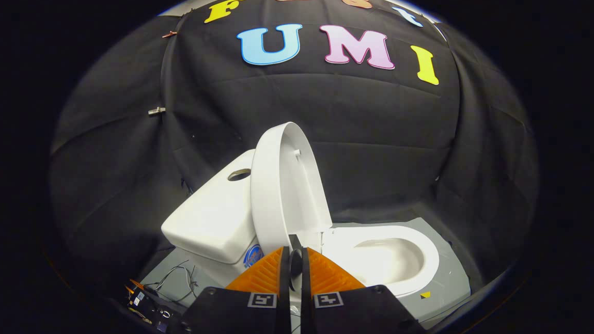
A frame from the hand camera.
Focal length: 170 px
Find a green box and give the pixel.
not found
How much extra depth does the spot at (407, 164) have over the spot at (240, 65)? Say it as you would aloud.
eighteen centimetres
